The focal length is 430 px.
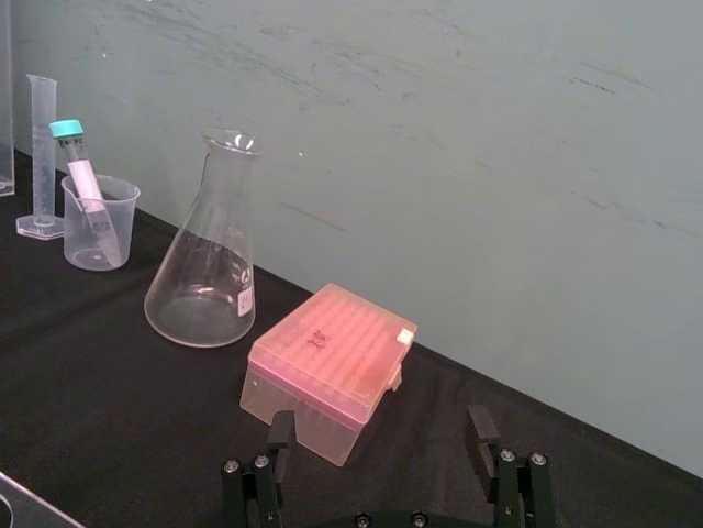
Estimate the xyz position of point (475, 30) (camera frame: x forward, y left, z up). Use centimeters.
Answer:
(54.1, -15.0, 30.3)

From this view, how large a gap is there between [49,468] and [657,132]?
2.128 feet

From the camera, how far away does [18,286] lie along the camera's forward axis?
319mm

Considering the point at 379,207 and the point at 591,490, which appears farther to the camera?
the point at 379,207

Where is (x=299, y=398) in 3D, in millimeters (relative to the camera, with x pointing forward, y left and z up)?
(262, 34, -78)

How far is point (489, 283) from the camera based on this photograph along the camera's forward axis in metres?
0.638

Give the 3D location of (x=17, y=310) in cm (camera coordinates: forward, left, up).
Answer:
(29.9, 23.6, -2.8)

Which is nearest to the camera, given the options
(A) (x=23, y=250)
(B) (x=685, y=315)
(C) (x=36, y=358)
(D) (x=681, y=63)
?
(C) (x=36, y=358)

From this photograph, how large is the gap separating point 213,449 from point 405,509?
0.400ft

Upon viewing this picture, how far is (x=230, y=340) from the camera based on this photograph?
1.075 ft

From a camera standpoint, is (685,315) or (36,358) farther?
(685,315)

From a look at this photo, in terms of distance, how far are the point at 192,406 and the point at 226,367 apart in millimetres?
43

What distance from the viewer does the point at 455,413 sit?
0.354m

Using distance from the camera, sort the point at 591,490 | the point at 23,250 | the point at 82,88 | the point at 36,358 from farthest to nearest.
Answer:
the point at 82,88 → the point at 23,250 → the point at 591,490 → the point at 36,358

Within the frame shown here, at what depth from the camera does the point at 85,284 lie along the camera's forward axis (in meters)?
0.345

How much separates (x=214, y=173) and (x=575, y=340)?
1.824ft

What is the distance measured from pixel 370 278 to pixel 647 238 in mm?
386

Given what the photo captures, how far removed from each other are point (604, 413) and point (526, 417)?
1.153 feet

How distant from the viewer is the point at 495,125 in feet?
1.862

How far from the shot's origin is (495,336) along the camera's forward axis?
2.167ft

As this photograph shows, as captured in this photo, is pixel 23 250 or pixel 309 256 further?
pixel 309 256

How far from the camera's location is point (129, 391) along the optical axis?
27.2cm

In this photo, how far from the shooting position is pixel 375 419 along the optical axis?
320 mm
